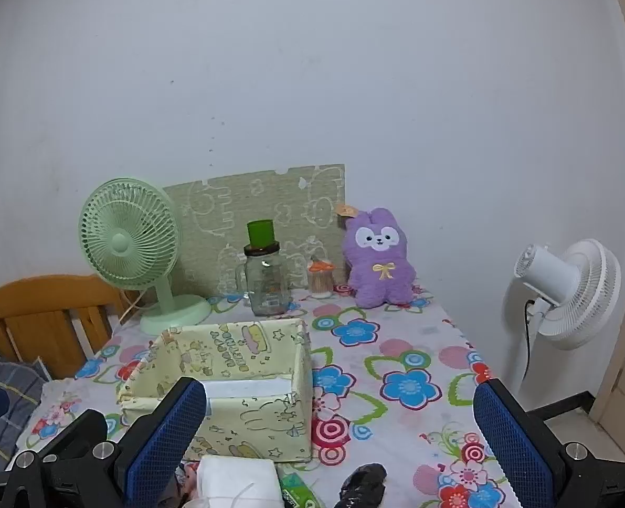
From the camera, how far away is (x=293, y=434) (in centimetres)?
26.9

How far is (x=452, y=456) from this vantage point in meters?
0.261

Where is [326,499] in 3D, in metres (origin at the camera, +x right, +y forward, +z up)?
(0.008, 0.237, -0.226)

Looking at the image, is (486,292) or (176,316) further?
(486,292)

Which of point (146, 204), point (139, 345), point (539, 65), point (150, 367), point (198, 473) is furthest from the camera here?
point (539, 65)

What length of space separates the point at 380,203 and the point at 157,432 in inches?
27.66

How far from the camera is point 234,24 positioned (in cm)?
60.3

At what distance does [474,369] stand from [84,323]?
38.41 inches

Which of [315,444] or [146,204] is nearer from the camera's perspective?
[315,444]

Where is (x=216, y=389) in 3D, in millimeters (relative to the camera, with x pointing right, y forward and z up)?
(-133, 400, -180)

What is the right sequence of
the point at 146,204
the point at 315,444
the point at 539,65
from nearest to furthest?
the point at 315,444, the point at 146,204, the point at 539,65

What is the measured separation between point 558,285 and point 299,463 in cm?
66.5

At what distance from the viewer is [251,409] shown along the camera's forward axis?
0.845 feet

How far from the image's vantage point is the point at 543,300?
2.038 ft

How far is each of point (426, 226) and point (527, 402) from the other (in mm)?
839

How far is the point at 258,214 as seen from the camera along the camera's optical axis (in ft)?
2.396

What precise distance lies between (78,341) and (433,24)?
133.0cm

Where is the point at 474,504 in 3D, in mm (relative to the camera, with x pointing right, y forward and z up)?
(142, 197, -222)

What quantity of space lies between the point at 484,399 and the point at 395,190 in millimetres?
672

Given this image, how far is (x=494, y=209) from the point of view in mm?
727

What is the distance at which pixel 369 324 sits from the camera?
563 mm

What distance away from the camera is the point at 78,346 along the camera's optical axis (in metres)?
0.802

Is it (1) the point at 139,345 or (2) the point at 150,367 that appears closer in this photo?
(2) the point at 150,367
